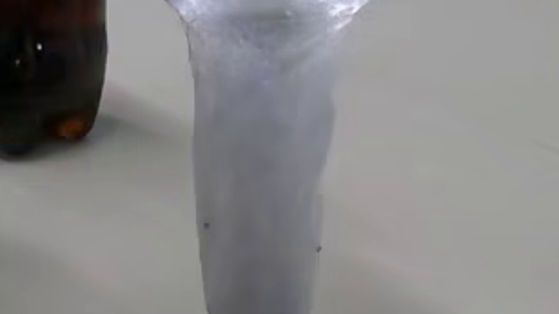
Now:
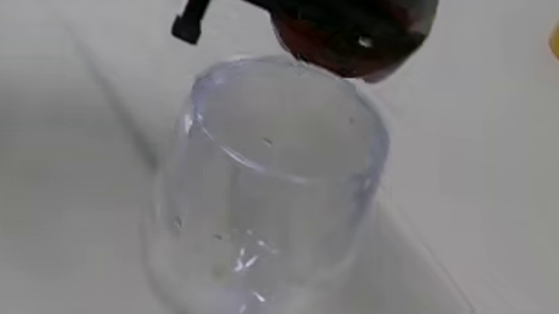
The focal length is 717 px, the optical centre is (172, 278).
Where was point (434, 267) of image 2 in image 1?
out of view
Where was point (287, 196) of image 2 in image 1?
out of view
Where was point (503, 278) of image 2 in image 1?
out of view
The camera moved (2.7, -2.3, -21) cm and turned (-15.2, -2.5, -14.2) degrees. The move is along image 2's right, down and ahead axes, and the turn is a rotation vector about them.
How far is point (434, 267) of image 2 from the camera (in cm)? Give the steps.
Same point in image 1: out of view, so can't triangulate
Depth by eye ≈ 42.0 cm
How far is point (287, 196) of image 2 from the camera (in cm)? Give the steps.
Same point in image 1: out of view, so can't triangulate
Depth by eye ≈ 19.1 cm
